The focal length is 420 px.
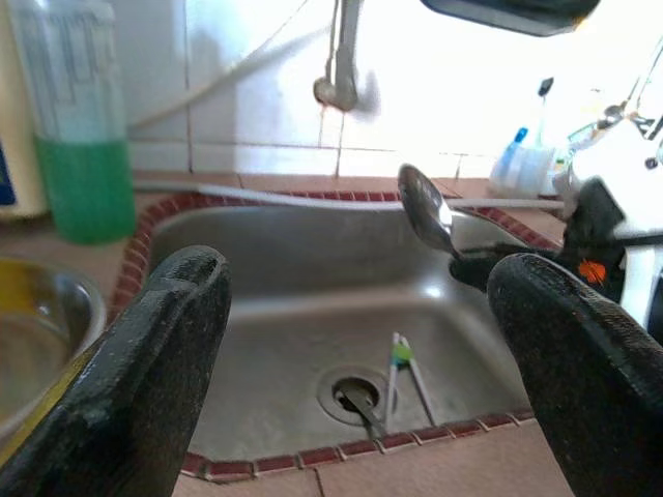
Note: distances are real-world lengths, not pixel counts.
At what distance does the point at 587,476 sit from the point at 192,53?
0.504m

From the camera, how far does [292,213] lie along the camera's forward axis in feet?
1.582

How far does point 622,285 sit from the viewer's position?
19.6cm

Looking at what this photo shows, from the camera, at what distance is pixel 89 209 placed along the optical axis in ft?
1.043

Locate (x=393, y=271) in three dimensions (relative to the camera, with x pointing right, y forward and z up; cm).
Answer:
(7.9, 56.9, -3.1)

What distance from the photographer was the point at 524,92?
0.613m

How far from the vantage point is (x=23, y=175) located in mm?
301

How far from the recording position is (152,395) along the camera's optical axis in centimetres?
6.1

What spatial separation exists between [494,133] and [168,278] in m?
0.642

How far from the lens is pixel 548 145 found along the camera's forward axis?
0.542 m

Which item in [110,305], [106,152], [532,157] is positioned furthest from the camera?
[532,157]

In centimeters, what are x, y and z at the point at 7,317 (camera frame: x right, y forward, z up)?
(-19.3, 24.3, -4.0)

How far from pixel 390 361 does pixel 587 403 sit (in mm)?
424

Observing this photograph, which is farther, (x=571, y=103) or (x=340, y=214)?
(x=571, y=103)

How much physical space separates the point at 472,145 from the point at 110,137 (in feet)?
1.646

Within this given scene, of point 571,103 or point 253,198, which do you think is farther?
point 571,103

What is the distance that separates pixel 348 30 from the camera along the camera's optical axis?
484 millimetres

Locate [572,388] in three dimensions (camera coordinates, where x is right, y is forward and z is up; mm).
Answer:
(41, 72, -24)

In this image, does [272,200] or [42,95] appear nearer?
[42,95]

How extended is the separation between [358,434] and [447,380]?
12.6 cm

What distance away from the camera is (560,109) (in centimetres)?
57.1

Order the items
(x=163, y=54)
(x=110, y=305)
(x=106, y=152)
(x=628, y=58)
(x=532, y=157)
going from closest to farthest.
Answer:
(x=110, y=305) < (x=106, y=152) < (x=163, y=54) < (x=532, y=157) < (x=628, y=58)

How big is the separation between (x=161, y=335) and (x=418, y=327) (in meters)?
0.499
